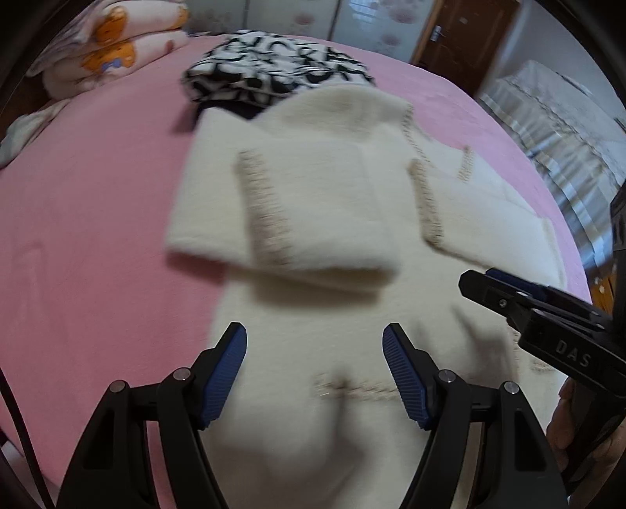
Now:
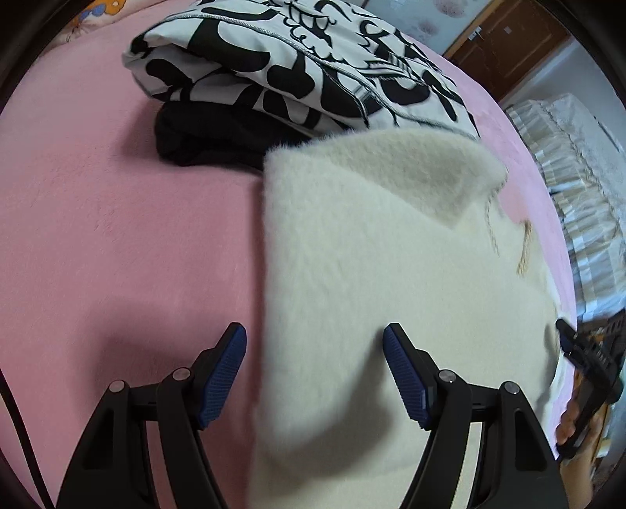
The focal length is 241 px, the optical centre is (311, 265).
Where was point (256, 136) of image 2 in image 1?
[241, 113]
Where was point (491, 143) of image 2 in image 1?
[438, 110]
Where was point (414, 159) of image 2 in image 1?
[322, 103]
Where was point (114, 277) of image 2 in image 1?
[169, 166]
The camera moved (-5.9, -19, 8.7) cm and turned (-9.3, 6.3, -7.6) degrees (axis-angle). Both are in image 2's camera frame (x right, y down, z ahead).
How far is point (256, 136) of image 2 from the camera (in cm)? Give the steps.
Same point in image 1: (241, 113)
Lens distortion: too large to triangulate
Estimated depth: about 15.6 cm
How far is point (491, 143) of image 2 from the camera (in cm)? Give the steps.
Same point in image 1: (438, 110)
Lens distortion: too large to triangulate
Estimated depth: about 40.3 cm
